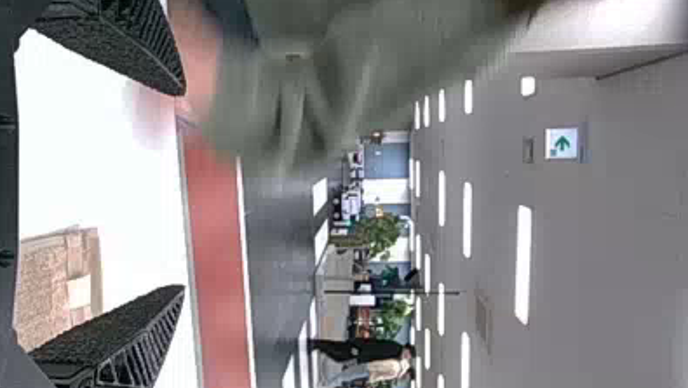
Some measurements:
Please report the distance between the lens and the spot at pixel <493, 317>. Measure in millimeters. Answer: 5213 millimeters or so.
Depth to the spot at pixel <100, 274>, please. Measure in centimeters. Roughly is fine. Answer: It's about 38 centimeters away.
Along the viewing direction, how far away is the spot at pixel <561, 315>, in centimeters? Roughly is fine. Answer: Maybe 331 centimeters.
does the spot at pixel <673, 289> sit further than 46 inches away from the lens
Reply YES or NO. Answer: YES
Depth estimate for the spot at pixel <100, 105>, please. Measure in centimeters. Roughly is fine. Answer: Roughly 41 centimeters.
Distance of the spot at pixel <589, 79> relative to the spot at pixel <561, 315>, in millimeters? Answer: I'd say 1980 millimeters.
